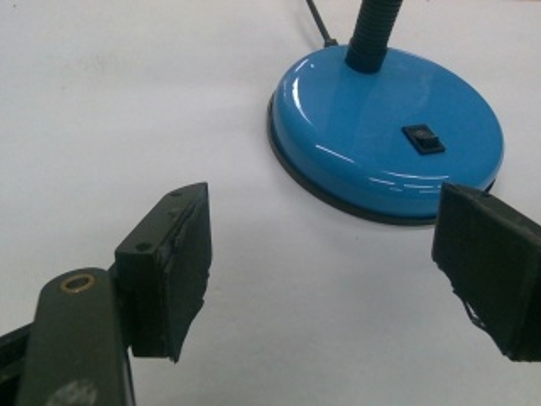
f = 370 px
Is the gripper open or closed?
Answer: The gripper is open, with a wide gap between its fingers.
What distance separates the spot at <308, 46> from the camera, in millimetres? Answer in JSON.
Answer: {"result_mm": 293}
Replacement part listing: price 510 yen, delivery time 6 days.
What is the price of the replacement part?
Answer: The replacement part costs 510 yen.
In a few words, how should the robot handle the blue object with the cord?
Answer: Gently, without tugging the cord.
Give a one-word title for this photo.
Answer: Lamp
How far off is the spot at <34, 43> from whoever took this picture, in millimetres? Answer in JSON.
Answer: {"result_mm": 261}
